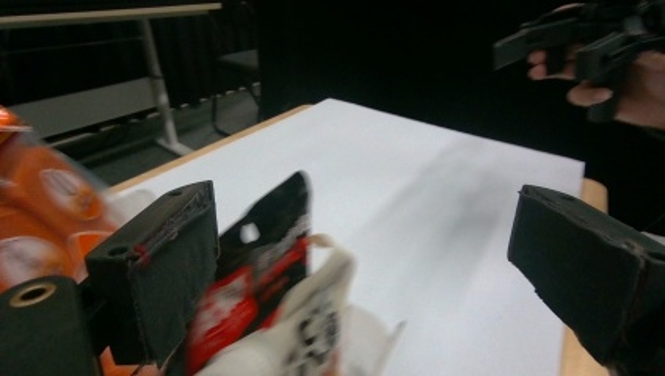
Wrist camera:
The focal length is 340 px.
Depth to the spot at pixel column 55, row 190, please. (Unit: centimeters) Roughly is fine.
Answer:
20 centimeters
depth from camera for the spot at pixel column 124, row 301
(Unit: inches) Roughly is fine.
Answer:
2 inches
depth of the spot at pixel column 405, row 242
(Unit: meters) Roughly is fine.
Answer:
0.38 meters
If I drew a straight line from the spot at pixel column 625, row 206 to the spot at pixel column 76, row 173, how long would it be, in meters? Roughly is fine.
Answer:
1.44 meters
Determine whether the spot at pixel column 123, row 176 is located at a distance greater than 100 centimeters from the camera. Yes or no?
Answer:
Yes
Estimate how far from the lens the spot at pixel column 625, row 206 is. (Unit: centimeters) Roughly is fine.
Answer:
111 centimeters
